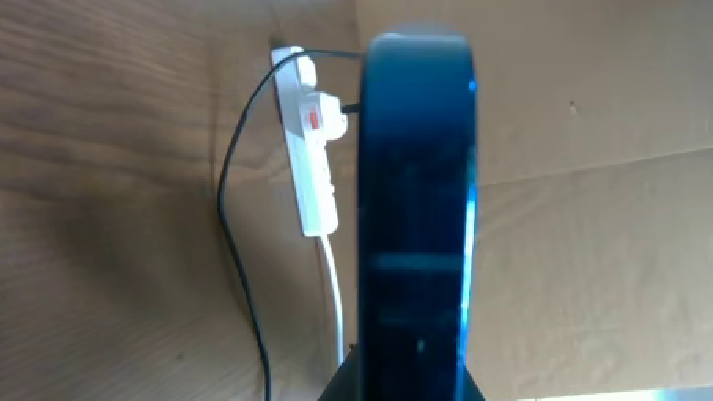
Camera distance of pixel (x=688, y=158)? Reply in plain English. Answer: Approximately 80.3 centimetres.
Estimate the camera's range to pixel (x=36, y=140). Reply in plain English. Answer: The camera is 26.4 centimetres from pixel (x=36, y=140).
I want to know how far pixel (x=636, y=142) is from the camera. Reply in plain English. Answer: 83.1 centimetres.
